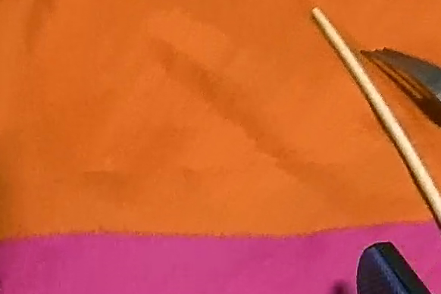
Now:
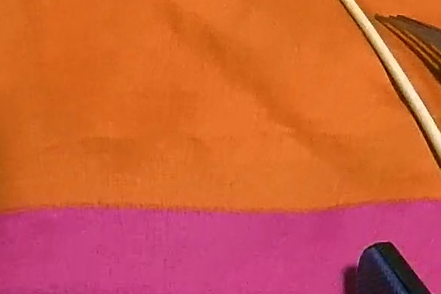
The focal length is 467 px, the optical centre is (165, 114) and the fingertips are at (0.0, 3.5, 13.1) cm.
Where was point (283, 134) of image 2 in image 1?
[270, 164]
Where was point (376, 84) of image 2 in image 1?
[359, 115]
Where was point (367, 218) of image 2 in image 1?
[351, 240]
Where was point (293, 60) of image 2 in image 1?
[280, 94]
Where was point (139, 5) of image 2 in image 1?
[136, 45]
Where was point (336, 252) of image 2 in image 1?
[322, 272]
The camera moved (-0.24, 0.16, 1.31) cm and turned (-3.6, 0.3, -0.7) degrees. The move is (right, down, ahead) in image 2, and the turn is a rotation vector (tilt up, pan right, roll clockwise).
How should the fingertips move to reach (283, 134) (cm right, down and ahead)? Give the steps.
Same point in image 1: (270, 164)
Lens distortion: small
Without the rotation = (270, 164) rotated by (3.6, -0.3, 0.7) degrees = (266, 136)
Parallax in x = 266 - 283 = -17 px
Pixels from centre = 266 - 165 = 101 px
Depth = (focal length · move right - pixels from centre · move ahead) / parallax = (467 · (-0.24) - 101 · 1.31) / (-17) = (-112.08 - 132.31) / (-17) = -244.39 / (-17) = 14.4 cm
Right of the camera ≈ 3.8 cm
Down from the camera ≈ 0.6 cm
Offset = (right, down, depth) - fingertips = (3.8, 0.6, 14.4) - (0.0, 3.5, 13.1) = (3.8, -2.9, 1.3) cm
Between the fingers? no
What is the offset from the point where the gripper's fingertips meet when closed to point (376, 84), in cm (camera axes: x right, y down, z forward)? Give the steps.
Same point in image 1: (359, 115)
Lens distortion: too large to triangulate
Depth by eye ≈ 16.5 cm
Right of the camera ≈ 8.1 cm
Down from the camera ≈ -1.2 cm
Offset = (right, down, depth) - fingertips = (8.1, -1.2, 16.5) - (0.0, 3.5, 13.1) = (8.1, -4.7, 3.4) cm
Between the fingers? no
